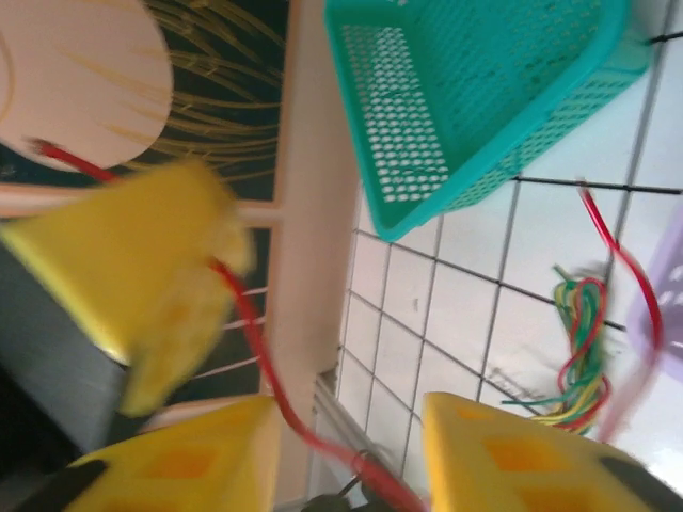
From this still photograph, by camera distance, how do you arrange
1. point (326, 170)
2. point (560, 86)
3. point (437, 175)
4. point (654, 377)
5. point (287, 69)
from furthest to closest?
point (326, 170) → point (287, 69) → point (437, 175) → point (654, 377) → point (560, 86)

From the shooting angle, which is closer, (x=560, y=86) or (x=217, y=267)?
(x=217, y=267)

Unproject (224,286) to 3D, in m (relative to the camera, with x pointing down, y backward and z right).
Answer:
(0.007, -0.108, -0.030)

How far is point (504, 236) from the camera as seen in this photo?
0.403 m

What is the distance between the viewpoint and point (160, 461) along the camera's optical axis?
69 mm

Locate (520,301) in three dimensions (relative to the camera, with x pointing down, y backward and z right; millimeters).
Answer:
(38, -386, 165)

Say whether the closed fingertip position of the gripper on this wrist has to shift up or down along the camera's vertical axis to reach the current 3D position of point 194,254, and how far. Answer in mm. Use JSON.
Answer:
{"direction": "up", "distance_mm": 36}

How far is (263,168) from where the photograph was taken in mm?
674

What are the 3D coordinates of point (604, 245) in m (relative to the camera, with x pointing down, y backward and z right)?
(-0.011, -0.316, 0.199)

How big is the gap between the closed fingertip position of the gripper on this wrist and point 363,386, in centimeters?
57.8

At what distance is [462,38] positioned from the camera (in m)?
0.448

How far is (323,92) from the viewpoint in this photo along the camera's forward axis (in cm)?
67.7

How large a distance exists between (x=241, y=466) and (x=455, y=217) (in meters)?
0.431

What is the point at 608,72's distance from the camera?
25.6 cm

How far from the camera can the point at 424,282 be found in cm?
51.3

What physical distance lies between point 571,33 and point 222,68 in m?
0.467

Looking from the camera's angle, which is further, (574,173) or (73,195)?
(73,195)

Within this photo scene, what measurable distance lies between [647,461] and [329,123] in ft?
1.944

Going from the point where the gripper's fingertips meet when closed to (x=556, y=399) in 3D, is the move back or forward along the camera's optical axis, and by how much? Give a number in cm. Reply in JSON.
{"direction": "forward", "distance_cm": 22.8}

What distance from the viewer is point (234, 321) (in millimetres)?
714

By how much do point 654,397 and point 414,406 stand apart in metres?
0.290

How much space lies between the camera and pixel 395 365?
1.867 ft

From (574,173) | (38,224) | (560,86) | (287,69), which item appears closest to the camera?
(38,224)

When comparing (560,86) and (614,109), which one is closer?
(560,86)

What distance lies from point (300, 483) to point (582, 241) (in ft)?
2.454

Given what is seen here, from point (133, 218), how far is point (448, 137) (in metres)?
0.431

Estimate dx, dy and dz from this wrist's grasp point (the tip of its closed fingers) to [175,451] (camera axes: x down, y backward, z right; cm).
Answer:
(-0.2, 2.3, -3.0)
